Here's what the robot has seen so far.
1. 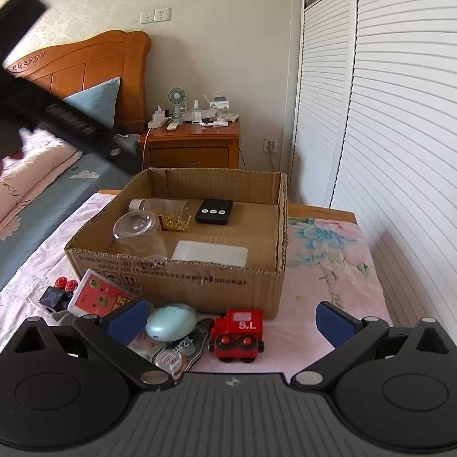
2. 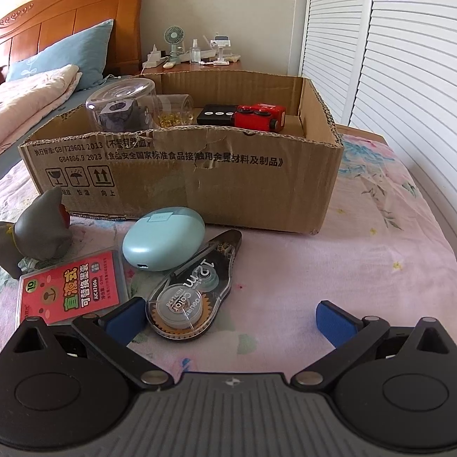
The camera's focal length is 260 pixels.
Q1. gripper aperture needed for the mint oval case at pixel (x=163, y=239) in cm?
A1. 5.4 cm

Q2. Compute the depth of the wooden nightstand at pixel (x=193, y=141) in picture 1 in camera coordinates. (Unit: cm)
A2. Looks like 111.8 cm.

